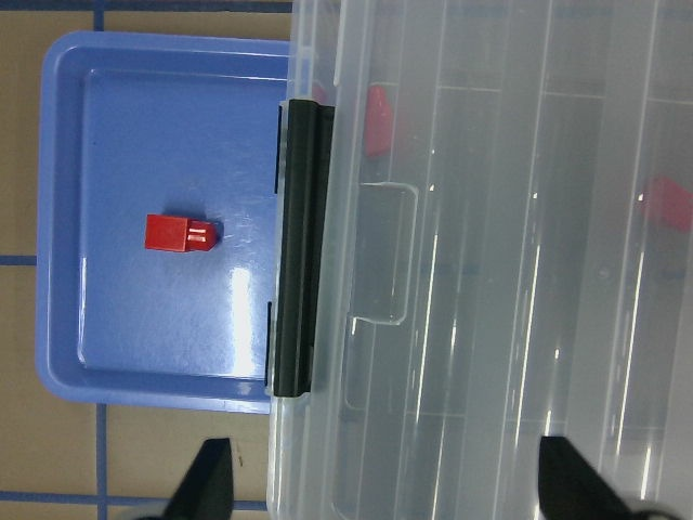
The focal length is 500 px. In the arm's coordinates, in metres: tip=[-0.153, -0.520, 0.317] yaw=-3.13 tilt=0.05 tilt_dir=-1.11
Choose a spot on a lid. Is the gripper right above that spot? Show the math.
Lid: at (159, 124)
Where the gripper would land: (370, 303)
Gap right in the picture ≈ -0.194 m
Gap up in the picture ≈ 0.169 m
Picture right, in the arm's axes = (cos(yaw), sin(yaw)) = (cos(-3.13), sin(-3.13)) = (-1.000, -0.012)
Picture up, in the arm's axes = (-sin(yaw), cos(yaw)) = (0.012, -1.000)
Move = gap right × picture right + gap up × picture up = -0.194 × (-1.000, -0.012) + 0.169 × (0.012, -1.000) = (0.196, -0.167) m
Target = tip + move = (-0.153, -0.520) + (0.196, -0.167) = (0.043, -0.687) m
Length of the move = √(0.196² + (-0.167)²) = 0.257 m
Lined up (within 0.02 m)? 0.257 ≥ 0.02, so no
